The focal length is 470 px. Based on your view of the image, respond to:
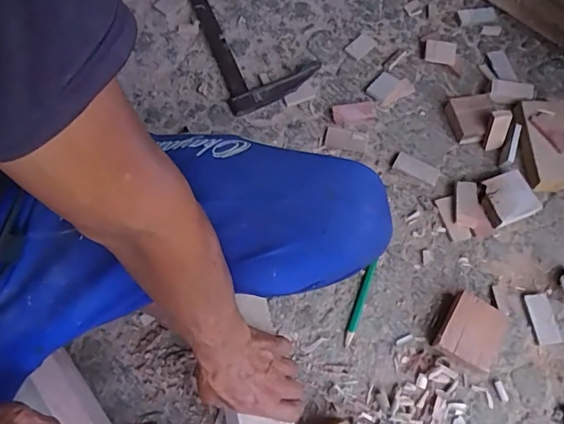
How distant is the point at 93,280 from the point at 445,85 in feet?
2.211

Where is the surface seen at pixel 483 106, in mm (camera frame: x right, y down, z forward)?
(332, -175, 779)

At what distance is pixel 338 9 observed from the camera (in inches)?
35.24

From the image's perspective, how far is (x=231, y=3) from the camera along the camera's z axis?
2.951 feet

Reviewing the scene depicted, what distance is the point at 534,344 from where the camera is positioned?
676 mm

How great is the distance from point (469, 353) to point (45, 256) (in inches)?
20.54

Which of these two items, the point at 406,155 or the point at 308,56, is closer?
the point at 406,155

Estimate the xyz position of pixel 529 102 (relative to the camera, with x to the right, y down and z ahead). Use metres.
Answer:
(0.408, -0.179, 0.777)

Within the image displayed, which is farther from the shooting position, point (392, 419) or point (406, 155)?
point (406, 155)

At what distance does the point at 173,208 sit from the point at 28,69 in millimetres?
124

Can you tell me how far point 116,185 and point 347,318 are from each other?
0.472m

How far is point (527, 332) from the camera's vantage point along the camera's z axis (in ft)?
2.240

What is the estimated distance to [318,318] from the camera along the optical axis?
2.191 feet

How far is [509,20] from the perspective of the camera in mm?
876

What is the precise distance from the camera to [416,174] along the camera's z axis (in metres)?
0.761

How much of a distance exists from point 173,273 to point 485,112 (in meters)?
0.635

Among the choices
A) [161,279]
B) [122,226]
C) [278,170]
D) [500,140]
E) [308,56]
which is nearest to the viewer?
[122,226]

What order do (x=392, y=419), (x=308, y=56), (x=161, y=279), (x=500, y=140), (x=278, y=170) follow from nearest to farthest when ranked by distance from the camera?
(x=161, y=279)
(x=278, y=170)
(x=392, y=419)
(x=500, y=140)
(x=308, y=56)

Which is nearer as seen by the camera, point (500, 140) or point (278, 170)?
point (278, 170)

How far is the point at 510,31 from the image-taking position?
87.1cm

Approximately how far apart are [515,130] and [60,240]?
2.271 feet

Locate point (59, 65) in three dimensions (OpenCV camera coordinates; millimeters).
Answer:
(-101, -66, 214)

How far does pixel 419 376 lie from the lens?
2.088 ft
